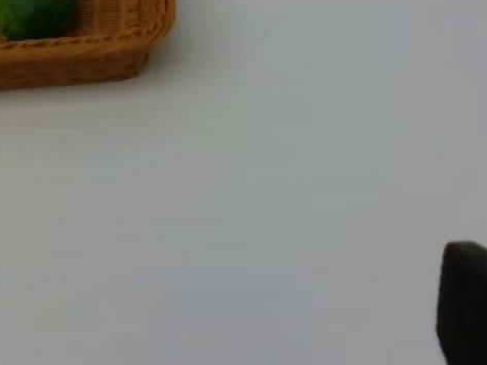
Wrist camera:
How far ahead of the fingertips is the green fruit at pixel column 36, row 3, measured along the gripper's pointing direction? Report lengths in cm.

~42.6 cm

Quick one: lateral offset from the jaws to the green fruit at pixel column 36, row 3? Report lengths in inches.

left 4.9 in

